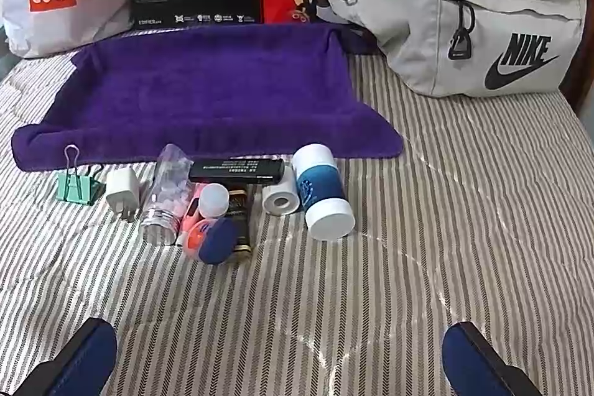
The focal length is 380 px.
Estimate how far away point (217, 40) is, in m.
0.462
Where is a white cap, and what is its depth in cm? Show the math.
Position in the image: (329, 217)
Endpoints: (306, 225), (352, 214)
Size in pixels = √((352 − 306)² + (225 − 214)²) = 47 px
True size ≈ 3.5 cm
Depth = focal length × true size / size in pixels = 380 × 3.5 / 47 = 28.3 cm
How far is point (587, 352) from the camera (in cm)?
22.3
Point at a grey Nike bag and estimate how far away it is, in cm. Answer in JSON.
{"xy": [464, 20], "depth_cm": 33.6}
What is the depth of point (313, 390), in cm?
22.5
